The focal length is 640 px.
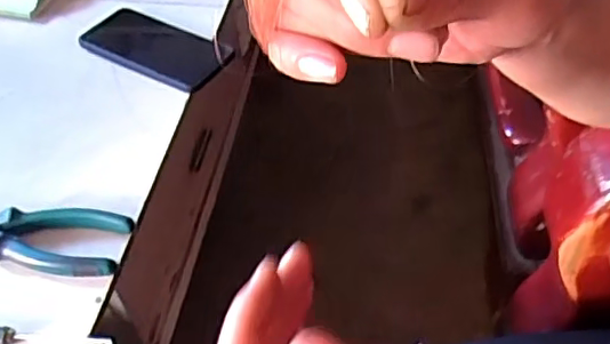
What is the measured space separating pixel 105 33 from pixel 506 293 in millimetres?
608

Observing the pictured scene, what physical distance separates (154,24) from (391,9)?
25.14 inches

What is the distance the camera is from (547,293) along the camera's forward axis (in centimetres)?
62.4

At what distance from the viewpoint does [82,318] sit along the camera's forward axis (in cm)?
52.0

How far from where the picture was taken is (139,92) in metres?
0.681

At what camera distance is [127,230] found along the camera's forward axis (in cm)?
55.7

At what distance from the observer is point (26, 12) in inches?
29.48

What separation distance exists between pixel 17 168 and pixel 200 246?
0.362 meters

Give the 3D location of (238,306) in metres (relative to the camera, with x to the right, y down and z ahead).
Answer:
(-0.021, 0.045, 0.229)

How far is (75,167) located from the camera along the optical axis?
612 mm

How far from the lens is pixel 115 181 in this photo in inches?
23.22

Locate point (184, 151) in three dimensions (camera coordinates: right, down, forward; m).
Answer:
(-0.153, -0.030, 0.880)

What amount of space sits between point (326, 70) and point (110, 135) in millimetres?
502

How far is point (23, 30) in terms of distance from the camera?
73.2 centimetres

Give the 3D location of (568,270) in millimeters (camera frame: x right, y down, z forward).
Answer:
(231, 86, 543)

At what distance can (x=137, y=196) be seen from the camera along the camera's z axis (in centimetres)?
57.8
